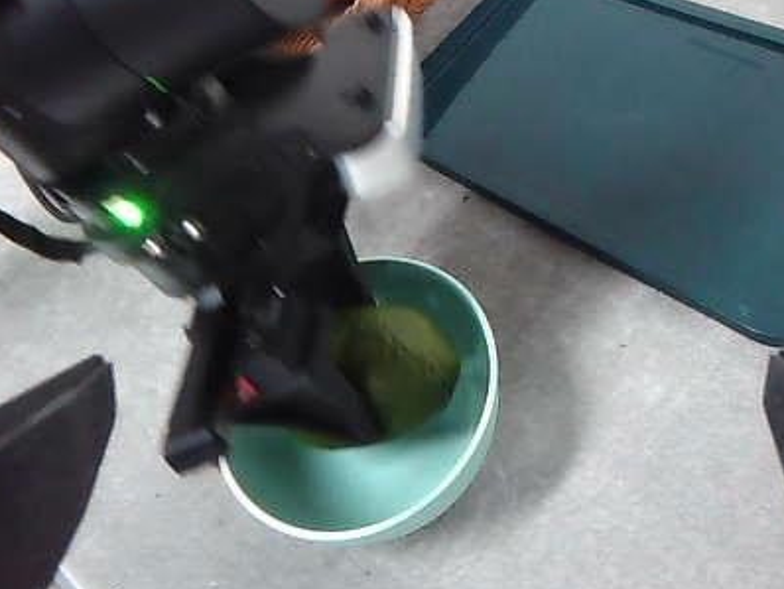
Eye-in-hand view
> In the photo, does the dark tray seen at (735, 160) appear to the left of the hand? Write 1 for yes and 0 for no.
0
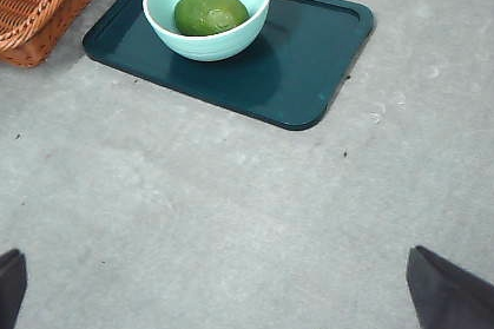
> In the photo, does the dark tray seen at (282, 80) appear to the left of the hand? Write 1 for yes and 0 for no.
0
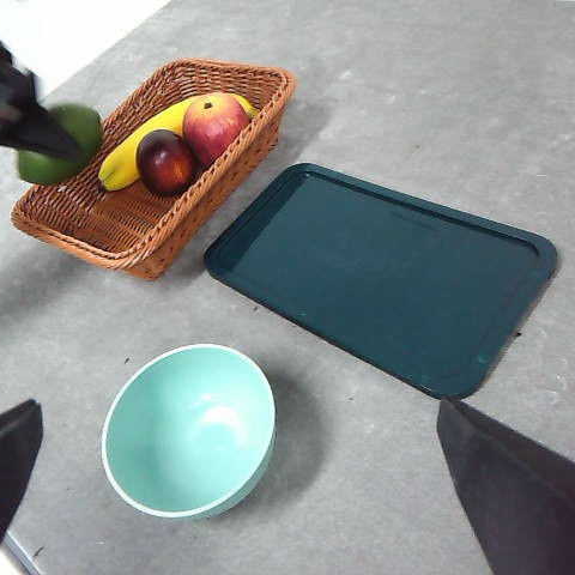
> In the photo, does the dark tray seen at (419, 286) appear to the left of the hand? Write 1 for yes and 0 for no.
0
